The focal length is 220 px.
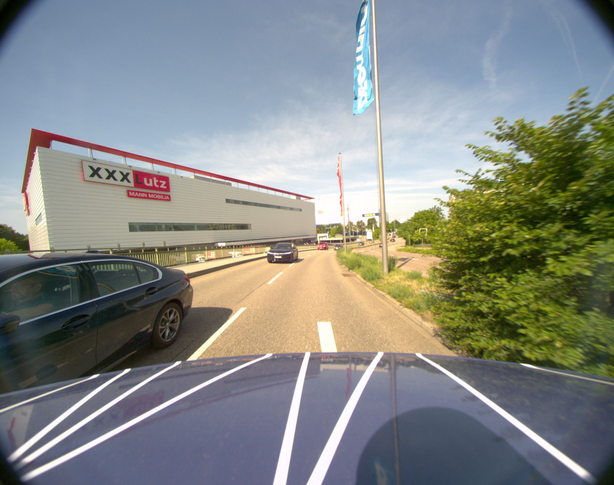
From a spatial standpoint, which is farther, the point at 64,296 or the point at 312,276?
the point at 312,276

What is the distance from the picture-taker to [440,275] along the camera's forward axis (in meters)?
3.07

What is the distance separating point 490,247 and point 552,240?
47 centimetres

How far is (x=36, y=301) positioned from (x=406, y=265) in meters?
13.7

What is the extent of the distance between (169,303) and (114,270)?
846 millimetres

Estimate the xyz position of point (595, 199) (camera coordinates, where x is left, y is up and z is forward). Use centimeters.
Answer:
(-216, 34, 162)

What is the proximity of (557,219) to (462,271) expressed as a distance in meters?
0.96

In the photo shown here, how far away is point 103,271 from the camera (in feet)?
8.47

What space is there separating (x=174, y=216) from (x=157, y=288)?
72384 millimetres

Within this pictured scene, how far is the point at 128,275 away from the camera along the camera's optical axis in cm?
288

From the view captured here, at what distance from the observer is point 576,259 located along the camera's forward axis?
1.77 m

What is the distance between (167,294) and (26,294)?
1515 mm

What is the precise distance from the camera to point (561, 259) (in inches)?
75.4

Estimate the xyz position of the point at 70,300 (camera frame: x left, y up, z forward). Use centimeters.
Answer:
(232, -54, 211)

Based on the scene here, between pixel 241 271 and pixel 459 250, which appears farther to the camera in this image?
pixel 241 271

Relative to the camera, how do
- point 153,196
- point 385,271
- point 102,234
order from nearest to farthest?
point 385,271 → point 102,234 → point 153,196

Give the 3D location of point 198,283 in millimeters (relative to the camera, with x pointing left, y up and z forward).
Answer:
(4499, -1563, 8858)

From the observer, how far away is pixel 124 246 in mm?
53690

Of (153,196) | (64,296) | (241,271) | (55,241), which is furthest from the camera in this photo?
(153,196)

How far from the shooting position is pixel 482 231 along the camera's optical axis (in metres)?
2.52

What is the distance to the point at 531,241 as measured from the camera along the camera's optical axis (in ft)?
7.11

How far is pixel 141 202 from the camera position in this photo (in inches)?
2244

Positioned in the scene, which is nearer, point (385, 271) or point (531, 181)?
point (531, 181)
